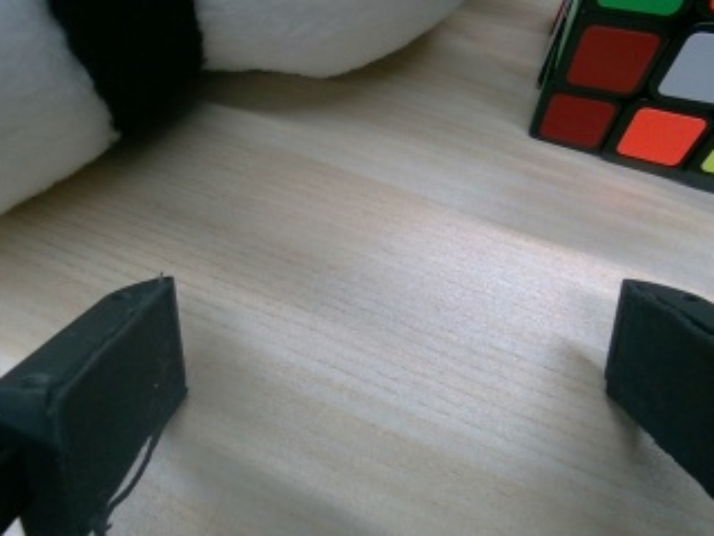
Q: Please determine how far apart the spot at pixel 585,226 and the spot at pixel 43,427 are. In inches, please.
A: Approximately 4.5 inches.
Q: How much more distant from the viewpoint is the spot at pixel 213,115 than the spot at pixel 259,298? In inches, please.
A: Around 1.0 inches, I think.
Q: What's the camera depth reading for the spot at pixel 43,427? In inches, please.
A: 2.1 inches.
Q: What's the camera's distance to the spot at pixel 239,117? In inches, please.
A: Roughly 5.2 inches from the viewpoint.
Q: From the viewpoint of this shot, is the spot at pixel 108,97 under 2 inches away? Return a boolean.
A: False
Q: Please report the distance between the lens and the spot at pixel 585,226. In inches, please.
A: The camera is 4.6 inches from the spot at pixel 585,226.
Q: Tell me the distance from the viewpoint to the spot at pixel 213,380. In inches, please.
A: The depth is 3.9 inches.
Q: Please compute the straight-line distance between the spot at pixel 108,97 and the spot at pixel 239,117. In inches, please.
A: Around 1.9 inches.
